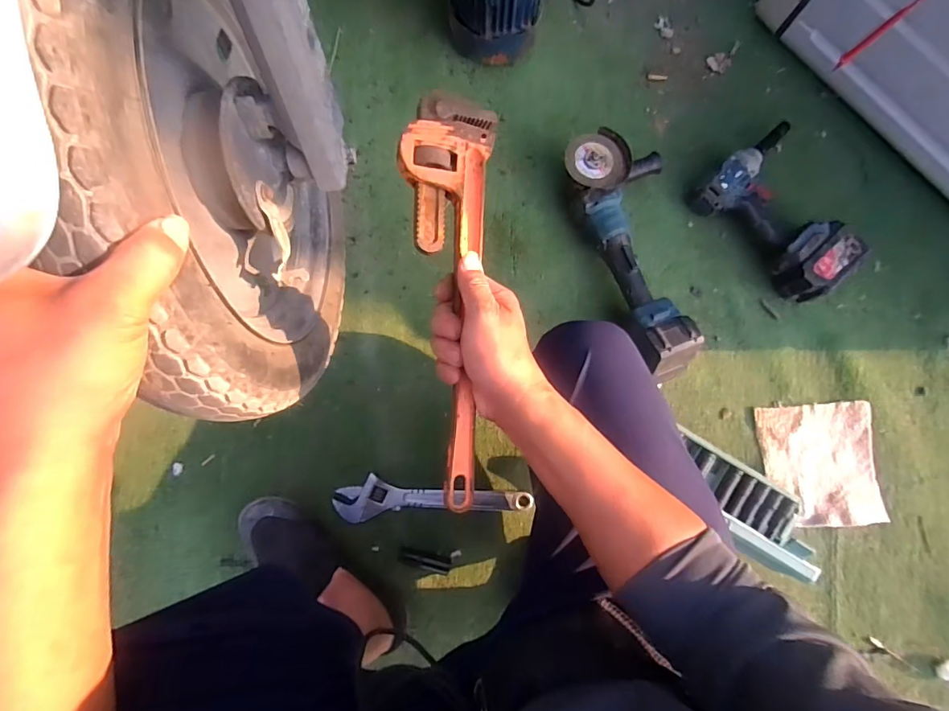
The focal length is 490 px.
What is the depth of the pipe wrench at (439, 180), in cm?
42.4
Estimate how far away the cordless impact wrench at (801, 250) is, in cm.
78.8
